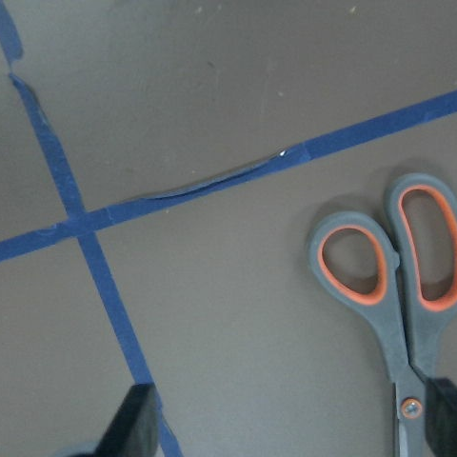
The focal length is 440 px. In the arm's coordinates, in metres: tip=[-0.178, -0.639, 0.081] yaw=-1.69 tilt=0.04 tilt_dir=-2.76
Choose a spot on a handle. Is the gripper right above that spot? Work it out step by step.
Handle: at (429, 316)
Going straight down, the gripper lands at: (276, 322)
Offset right in the image ≈ 0.077 m
Offset up in the image ≈ 0.003 m
Image right, in the arm's axes = (cos(yaw), sin(yaw)) = (cos(-1.69), sin(-1.69)) = (-0.119, -0.993)
Image up, in the arm's axes = (-sin(yaw), cos(yaw)) = (0.993, -0.119)
Move = offset right × image right + offset up × image up = 0.077 × (-0.119, -0.993) + 0.003 × (0.993, -0.119) = (-0.006, -0.077) m
Goal = tip + move = (-0.178, -0.639) + (-0.006, -0.077) = (-0.184, -0.716) m
Distance to move = √((-0.006)² + (-0.077)²) = 0.077 m
Lined up (within 0.02 m)? 0.077 ≥ 0.02, so no
